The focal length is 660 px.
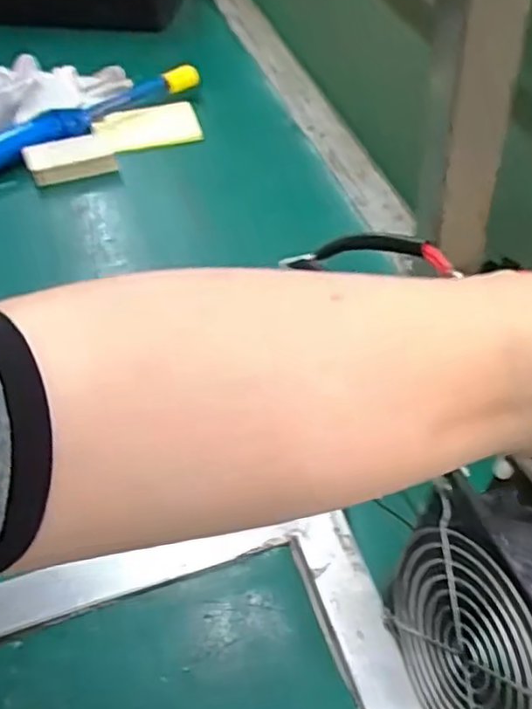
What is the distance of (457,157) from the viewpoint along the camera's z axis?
43.7cm

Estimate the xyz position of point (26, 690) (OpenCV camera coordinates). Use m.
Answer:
(-0.122, 0.176, 0.336)

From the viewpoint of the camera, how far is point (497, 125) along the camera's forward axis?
1.396ft

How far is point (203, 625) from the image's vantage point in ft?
1.145

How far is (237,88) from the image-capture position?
797 millimetres

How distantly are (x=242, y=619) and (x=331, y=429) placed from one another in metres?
0.211

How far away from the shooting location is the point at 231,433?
0.184 m

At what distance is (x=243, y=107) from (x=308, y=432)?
0.687 m

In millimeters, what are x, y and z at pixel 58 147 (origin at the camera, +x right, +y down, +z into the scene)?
(-192, -188, 711)

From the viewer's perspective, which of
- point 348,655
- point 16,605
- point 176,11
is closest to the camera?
point 348,655

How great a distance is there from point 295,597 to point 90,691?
11.5 cm

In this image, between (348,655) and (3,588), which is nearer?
(348,655)

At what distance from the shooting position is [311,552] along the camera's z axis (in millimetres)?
367

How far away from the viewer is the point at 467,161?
44.0 centimetres

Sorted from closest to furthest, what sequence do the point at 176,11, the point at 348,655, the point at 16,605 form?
the point at 348,655 < the point at 16,605 < the point at 176,11

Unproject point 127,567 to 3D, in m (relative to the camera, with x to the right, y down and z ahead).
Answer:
(-0.076, 0.122, 0.368)

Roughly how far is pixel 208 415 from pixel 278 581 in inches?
8.34

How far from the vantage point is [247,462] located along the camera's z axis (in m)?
0.186

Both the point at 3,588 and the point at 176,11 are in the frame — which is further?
the point at 176,11

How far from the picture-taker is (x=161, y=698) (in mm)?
324

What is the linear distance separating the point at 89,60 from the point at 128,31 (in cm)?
7.9

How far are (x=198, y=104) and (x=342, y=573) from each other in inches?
24.11
